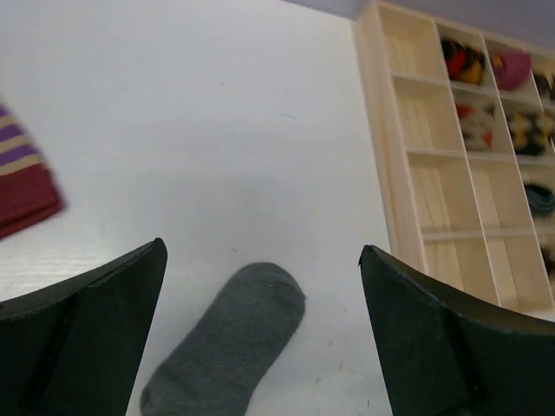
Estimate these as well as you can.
From the viewpoint of this photo, the surface at x=256, y=22 is 435mm away.
The distance of the surface at x=483, y=163 from the surface at x=154, y=371 is about 505mm.
The Euclidean distance from the surface at x=99, y=393 to the surface at x=414, y=278 measures 97mm.
